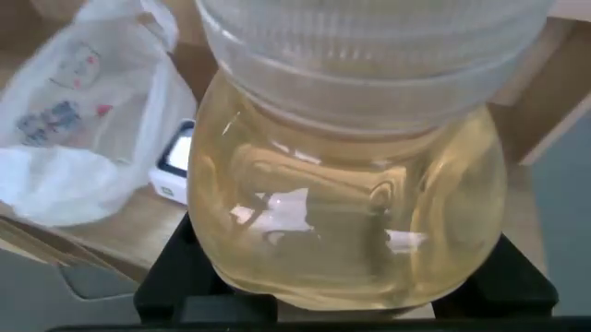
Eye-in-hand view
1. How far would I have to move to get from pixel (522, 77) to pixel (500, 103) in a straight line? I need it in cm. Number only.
6.1
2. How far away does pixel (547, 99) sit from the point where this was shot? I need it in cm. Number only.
46.9
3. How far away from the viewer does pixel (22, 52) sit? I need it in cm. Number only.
71.3
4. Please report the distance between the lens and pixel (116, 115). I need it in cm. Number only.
55.6
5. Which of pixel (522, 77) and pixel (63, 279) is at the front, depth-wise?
pixel (522, 77)
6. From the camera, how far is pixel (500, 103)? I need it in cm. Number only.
56.5
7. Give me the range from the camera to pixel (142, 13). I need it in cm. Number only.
51.3
